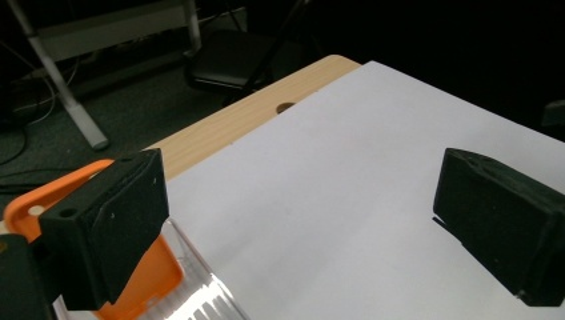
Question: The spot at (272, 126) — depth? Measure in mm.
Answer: 468

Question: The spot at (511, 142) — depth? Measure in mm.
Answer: 471

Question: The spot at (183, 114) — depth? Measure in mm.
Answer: 1477

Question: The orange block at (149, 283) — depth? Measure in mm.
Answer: 272

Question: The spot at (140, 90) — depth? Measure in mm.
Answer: 1604

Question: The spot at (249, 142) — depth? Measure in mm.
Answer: 442

